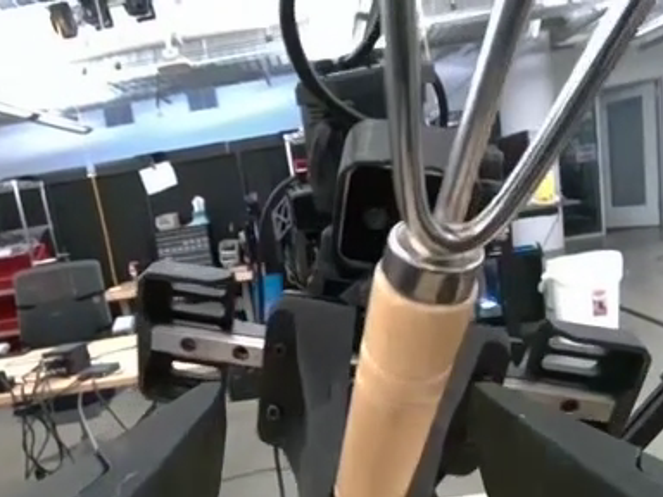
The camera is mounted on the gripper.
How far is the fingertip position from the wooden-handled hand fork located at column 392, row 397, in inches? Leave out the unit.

0.4

